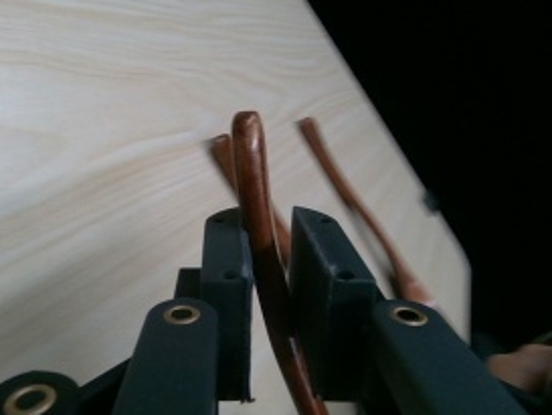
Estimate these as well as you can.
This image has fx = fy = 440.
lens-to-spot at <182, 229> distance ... 0.16 meters
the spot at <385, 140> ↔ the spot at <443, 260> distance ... 0.13 meters
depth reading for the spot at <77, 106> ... 0.14 meters
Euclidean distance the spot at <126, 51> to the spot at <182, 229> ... 0.08 meters
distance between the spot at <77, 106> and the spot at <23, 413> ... 0.12 meters
